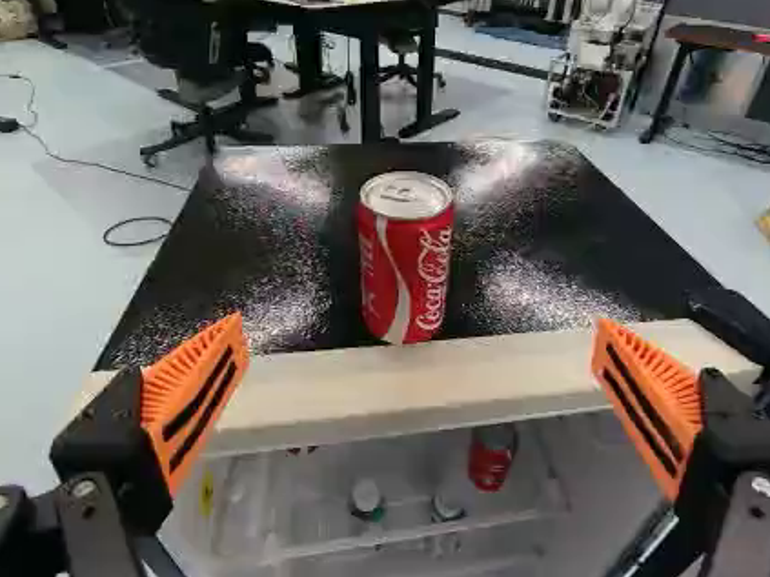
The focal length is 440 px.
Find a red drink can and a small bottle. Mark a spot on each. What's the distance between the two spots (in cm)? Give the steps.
Red drink can: pixel (406, 255), depth ≈ 25.3 cm
Small bottle: pixel (366, 503), depth ≈ 60.5 cm
Difference in the image plane ≈ 36.7 cm
Depth difference = 60.5 - 25.3 = 35.2 cm
Distance = √(difference in the image plane² + depth difference²) = √(36.7² + 35.2²) = 50.9 cm
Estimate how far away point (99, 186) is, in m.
1.987
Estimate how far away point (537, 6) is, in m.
5.492
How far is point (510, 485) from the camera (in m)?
0.608
